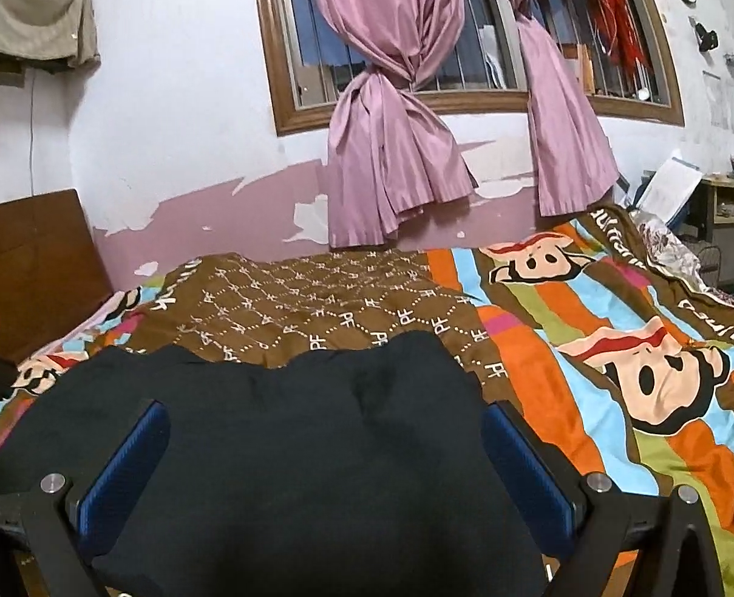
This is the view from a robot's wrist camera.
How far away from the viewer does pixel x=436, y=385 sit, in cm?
31.5cm

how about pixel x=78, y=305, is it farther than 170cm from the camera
no

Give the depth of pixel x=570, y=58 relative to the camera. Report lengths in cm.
103.4cm

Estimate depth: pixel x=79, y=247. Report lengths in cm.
110.0cm

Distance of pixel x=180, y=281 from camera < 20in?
no

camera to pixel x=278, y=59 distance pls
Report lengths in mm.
1060mm

